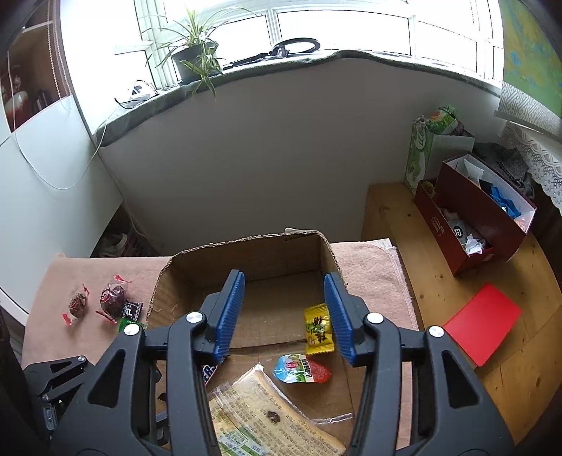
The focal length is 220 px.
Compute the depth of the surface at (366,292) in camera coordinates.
Looks like 21 cm.
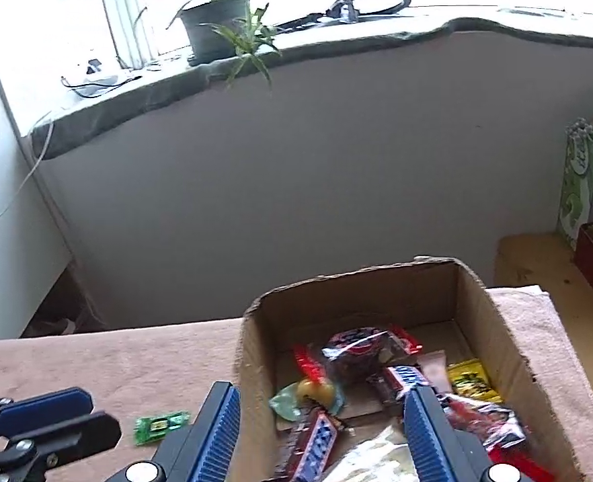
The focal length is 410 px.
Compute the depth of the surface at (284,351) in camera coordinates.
Looks like 33 cm.
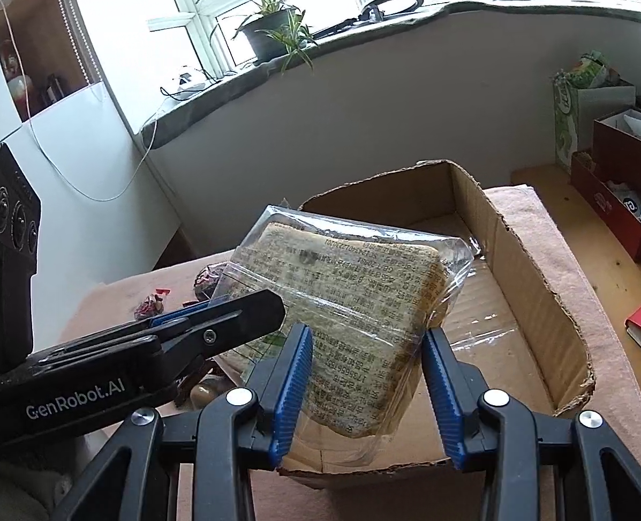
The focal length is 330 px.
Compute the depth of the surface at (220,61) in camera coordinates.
Looks like 130 cm.
